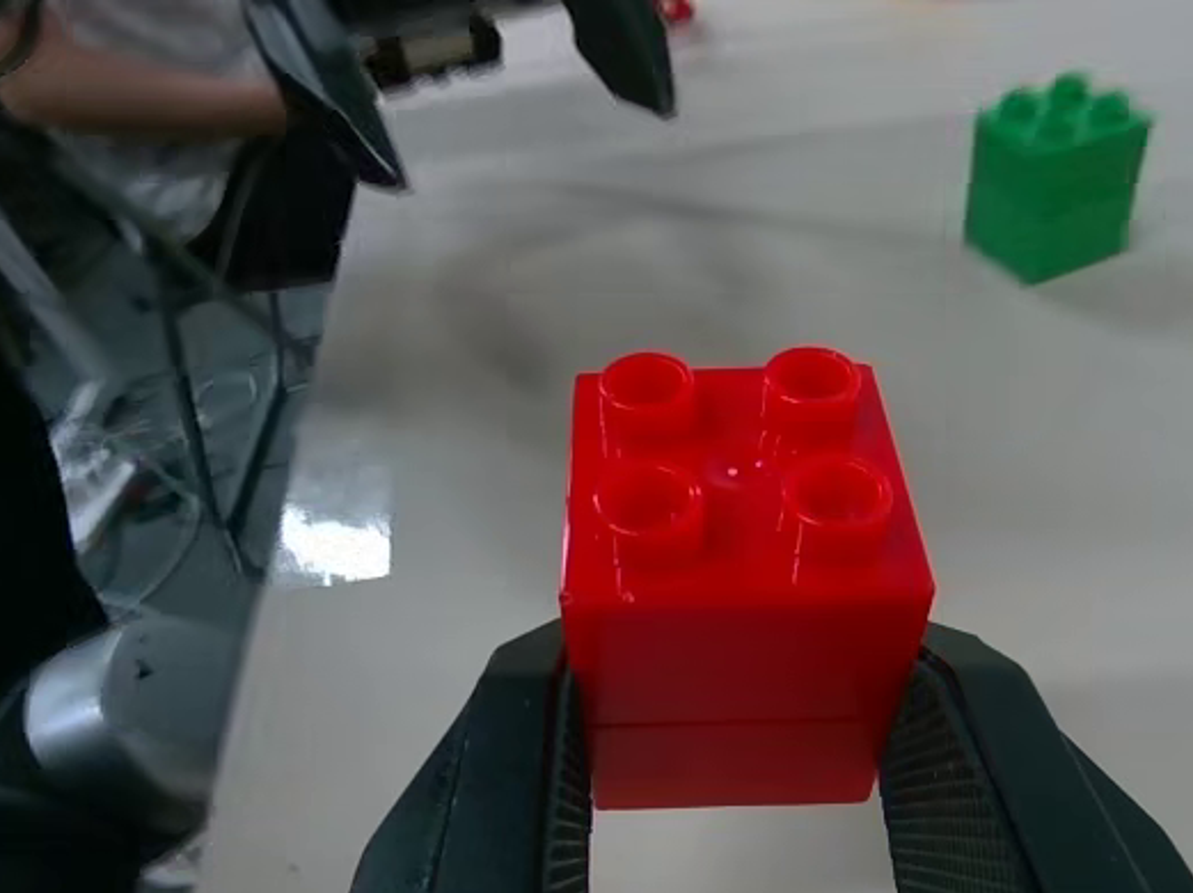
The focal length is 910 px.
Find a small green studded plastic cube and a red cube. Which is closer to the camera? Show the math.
Small green studded plastic cube: pixel (1056, 149), depth ≈ 21.6 cm
Red cube: pixel (747, 578), depth ≈ 7.5 cm
Compare the depths: 7.5 < 21.6
Answer: red cube
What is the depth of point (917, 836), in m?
0.081
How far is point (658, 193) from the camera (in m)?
0.303
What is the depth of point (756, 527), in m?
0.078
